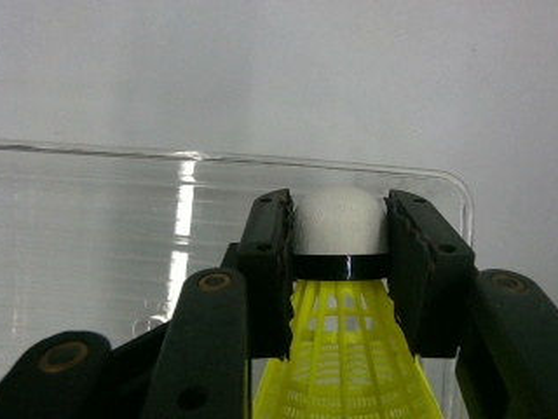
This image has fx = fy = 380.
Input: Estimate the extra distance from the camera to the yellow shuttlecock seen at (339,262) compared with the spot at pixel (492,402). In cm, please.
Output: about 3.2 cm
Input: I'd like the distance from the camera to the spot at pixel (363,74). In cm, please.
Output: about 18.8 cm
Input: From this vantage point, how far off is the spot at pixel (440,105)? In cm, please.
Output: about 18.4 cm
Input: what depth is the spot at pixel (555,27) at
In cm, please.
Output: about 17.9 cm
